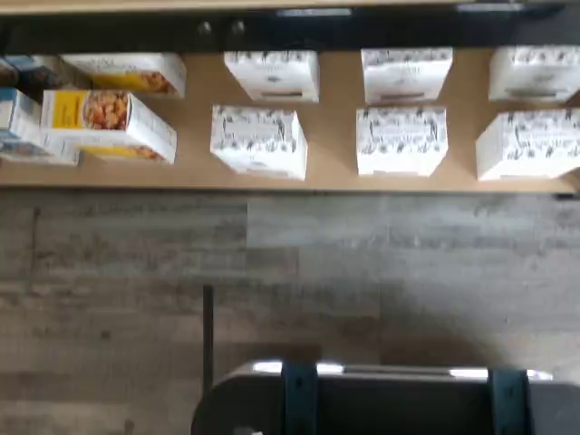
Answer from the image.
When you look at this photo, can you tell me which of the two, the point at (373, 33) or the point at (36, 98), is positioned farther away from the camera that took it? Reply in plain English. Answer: Between the point at (373, 33) and the point at (36, 98), the one lying at greater depth is the point at (36, 98).
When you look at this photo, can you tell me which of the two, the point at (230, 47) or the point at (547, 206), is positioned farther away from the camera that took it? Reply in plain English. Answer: Between the point at (230, 47) and the point at (547, 206), the one lying at greater depth is the point at (547, 206).
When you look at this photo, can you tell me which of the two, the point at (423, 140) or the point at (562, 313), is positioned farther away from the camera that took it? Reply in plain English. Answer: Between the point at (423, 140) and the point at (562, 313), the one lying at greater depth is the point at (562, 313).
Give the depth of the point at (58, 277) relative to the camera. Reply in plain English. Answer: Judging by eye, the point at (58, 277) is 42.0 inches from the camera.
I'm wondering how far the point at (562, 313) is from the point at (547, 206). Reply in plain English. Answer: The point at (562, 313) lies at a distance from the point at (547, 206) of about 7.3 inches.
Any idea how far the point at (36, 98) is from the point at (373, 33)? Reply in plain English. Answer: The distance from the point at (36, 98) to the point at (373, 33) is 31.5 inches.
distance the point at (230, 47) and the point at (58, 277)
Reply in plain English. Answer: Between the point at (230, 47) and the point at (58, 277), the distance is 33.6 inches.
